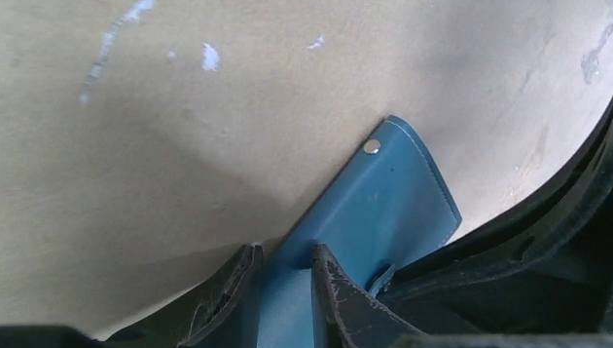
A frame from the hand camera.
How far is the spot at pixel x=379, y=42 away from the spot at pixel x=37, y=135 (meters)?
Approximately 0.111 m.

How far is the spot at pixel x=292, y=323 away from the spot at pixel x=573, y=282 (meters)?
Approximately 0.099 m.

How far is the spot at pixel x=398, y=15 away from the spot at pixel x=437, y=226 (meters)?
Approximately 0.101 m.

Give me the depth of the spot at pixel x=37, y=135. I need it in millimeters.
Approximately 96 mm.

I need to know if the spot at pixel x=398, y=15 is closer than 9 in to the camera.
Yes.

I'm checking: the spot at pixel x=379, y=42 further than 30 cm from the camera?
No.

